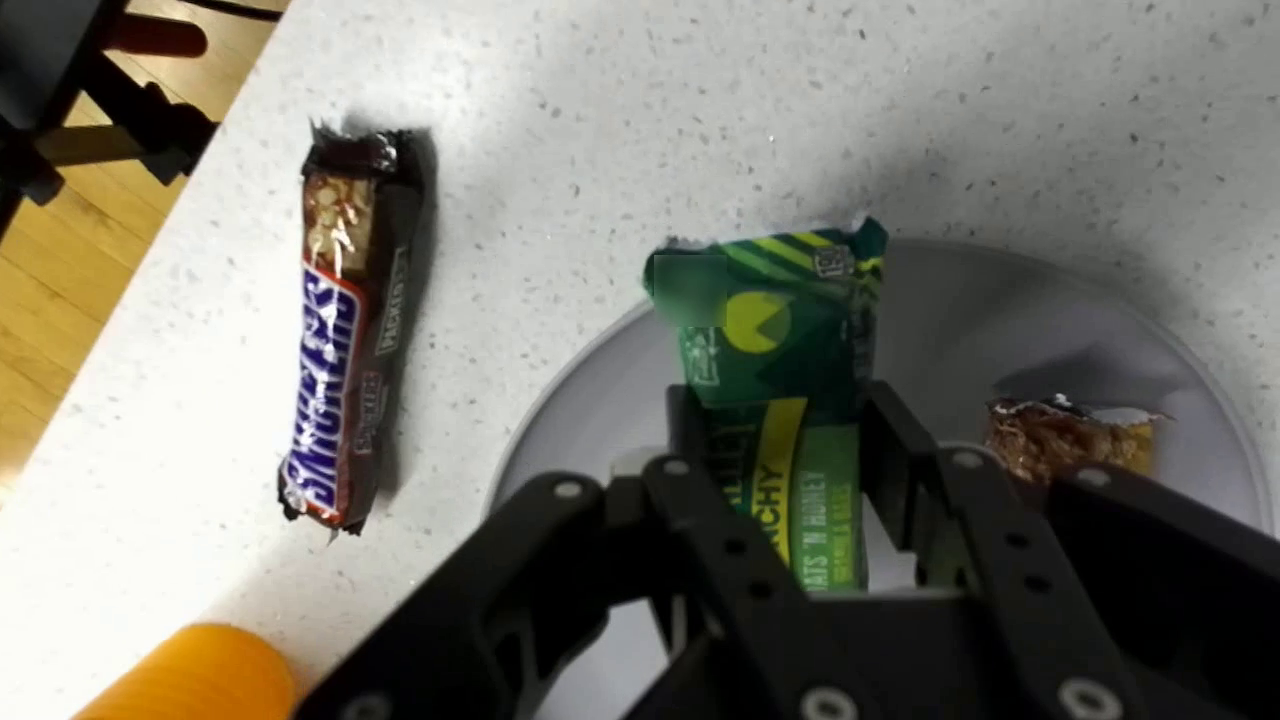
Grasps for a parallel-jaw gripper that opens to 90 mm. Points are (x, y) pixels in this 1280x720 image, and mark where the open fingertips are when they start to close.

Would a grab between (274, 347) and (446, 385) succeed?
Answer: Yes

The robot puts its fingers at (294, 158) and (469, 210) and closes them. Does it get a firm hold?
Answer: No

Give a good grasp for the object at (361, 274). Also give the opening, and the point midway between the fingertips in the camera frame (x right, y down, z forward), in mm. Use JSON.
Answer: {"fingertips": [[296, 325], [430, 354]], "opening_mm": 45, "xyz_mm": [-93, -4, 239]}

